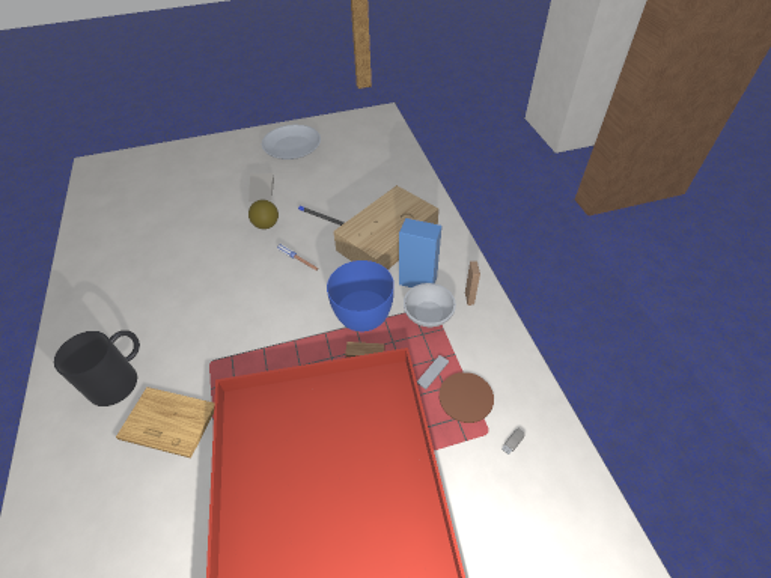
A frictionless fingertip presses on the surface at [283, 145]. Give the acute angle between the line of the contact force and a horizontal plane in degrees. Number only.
88
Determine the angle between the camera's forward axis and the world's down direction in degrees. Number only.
39
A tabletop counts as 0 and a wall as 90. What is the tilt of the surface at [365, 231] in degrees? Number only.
0
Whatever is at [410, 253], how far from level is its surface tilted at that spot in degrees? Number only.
90
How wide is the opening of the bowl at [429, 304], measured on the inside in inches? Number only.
3.6
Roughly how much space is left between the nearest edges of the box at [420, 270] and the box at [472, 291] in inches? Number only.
2.5
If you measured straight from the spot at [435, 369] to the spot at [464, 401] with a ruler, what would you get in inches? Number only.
3.0
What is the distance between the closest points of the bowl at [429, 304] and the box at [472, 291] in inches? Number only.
1.2
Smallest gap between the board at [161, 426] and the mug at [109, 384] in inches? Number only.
1.1
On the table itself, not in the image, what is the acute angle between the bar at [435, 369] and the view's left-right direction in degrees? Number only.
51
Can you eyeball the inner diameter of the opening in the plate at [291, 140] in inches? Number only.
5.9
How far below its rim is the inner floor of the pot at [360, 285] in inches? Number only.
3.0
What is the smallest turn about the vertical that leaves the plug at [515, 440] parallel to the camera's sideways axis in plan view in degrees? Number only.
47
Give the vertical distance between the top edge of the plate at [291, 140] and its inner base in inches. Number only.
0.7
